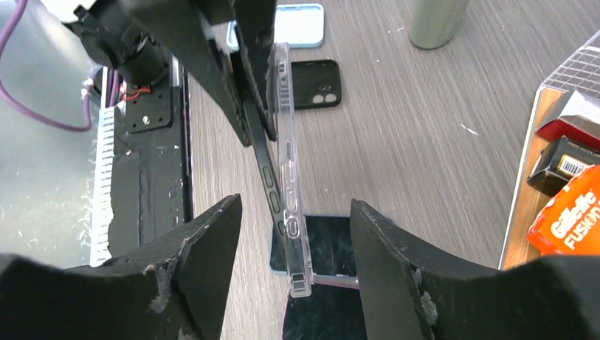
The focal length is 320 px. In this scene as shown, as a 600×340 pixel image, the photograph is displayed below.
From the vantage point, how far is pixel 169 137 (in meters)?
0.46

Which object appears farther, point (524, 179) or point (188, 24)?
point (524, 179)

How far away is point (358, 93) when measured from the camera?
0.45 m

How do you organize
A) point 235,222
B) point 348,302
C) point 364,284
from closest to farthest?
point 364,284
point 235,222
point 348,302

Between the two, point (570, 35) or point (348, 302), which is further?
point (570, 35)

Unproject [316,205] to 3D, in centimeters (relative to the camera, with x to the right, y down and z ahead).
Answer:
(2.0, 4.4, 40.1)

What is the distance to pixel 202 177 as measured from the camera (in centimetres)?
43.2

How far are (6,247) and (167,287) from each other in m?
0.51

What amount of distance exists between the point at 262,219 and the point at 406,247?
32.6cm

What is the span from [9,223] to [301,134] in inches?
16.48

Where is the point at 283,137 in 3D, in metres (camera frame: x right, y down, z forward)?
(-0.009, -0.019, 0.185)

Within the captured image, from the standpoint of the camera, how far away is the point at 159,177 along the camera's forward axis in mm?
438

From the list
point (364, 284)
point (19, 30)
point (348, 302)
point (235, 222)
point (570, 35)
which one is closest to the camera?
point (364, 284)

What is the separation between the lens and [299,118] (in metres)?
0.45

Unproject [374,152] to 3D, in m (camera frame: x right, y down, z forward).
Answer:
(0.097, -0.023, 0.416)

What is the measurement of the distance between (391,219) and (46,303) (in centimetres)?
37.4

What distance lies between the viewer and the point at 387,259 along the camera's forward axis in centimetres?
8.8

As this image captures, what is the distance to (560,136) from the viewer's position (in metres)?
0.34

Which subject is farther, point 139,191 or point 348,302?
point 139,191

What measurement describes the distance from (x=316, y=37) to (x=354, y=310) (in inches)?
15.12

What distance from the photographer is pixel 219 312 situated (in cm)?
11.5

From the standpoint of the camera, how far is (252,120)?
183 mm

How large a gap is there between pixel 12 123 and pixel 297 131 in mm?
453
